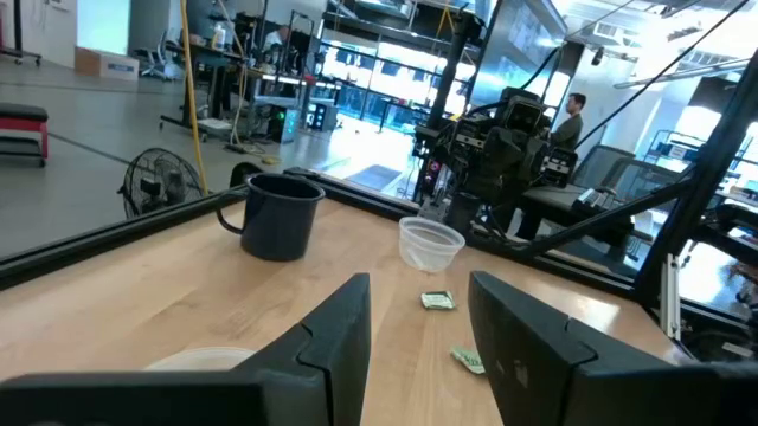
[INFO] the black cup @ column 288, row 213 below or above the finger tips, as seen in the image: Above
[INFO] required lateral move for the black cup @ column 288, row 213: Left
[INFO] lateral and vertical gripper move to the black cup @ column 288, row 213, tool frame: Left 13 centimeters; down 10 centimeters
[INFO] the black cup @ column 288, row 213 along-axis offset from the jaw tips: 35 centimeters
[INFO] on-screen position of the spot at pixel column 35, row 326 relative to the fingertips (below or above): Below
